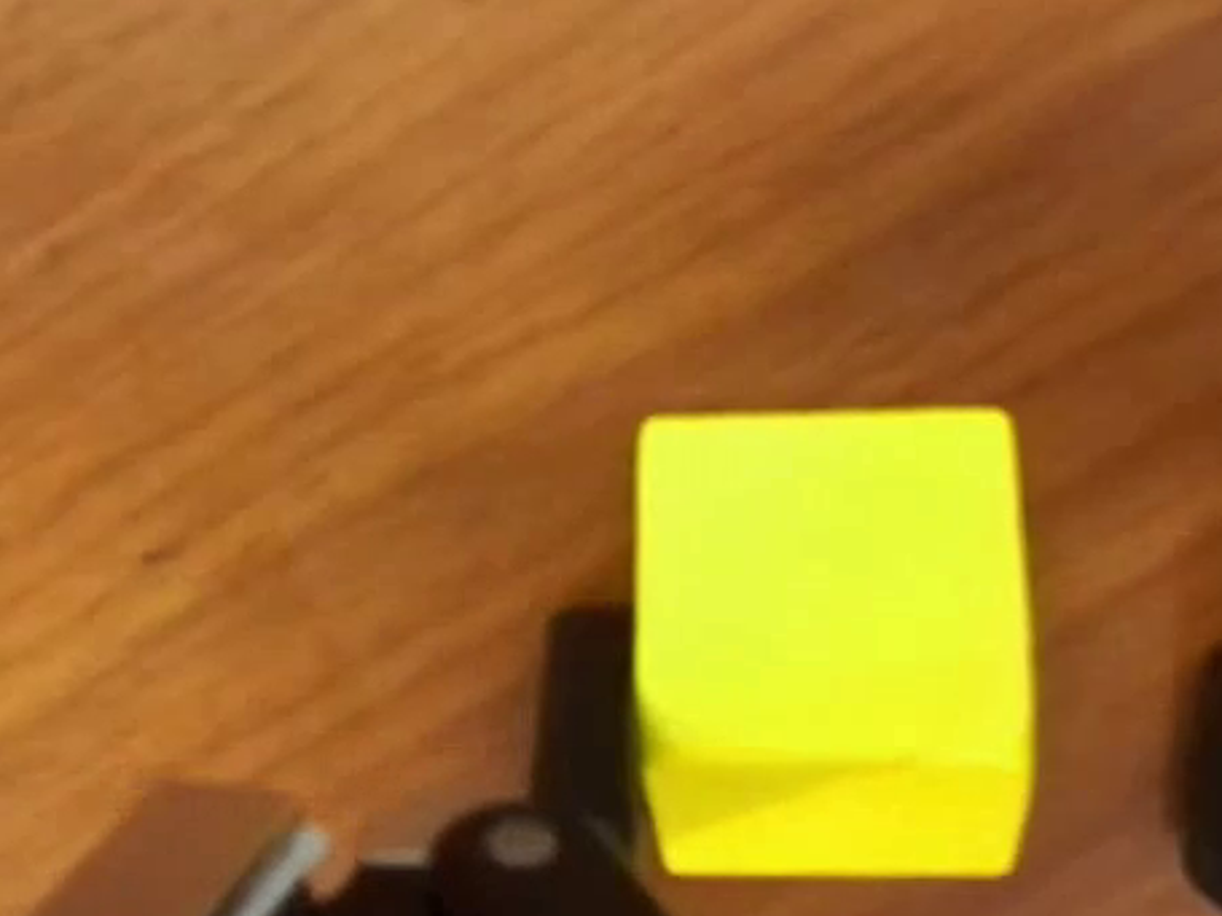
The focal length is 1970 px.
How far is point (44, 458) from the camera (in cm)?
16.6
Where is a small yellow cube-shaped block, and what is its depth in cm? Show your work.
Position in the image: (831, 619)
Endpoints: (833, 412), (833, 877)
Apparent size = 877 - 412 = 465 px
Actual size: about 3.6 cm
Depth = focal length * actual size / apparent size = 1970 * 3.6 / 465 = 15.3 cm
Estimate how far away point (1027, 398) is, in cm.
15.4
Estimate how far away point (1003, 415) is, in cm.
15.4
